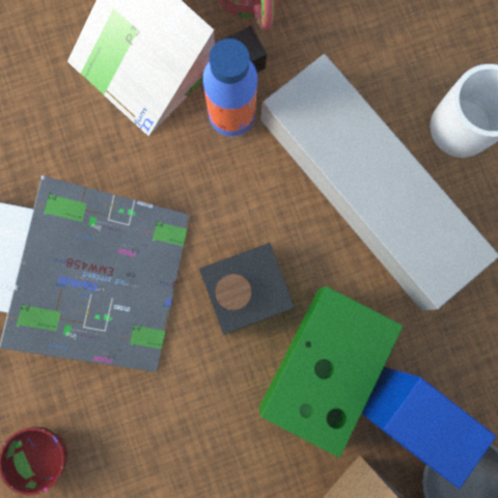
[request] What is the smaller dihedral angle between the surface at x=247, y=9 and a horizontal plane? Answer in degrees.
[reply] Roughly 84°.
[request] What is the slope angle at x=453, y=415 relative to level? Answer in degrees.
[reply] Roughly 0°.
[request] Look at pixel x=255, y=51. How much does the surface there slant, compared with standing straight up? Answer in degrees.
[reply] Roughly 89°.
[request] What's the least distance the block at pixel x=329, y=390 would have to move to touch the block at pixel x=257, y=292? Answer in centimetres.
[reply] Roughly 1.3 cm.
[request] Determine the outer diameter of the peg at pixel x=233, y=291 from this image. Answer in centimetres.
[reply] Roughly 3.0 cm.
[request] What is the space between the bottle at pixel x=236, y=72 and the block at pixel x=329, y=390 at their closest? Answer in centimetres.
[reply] Roughly 16.1 cm.
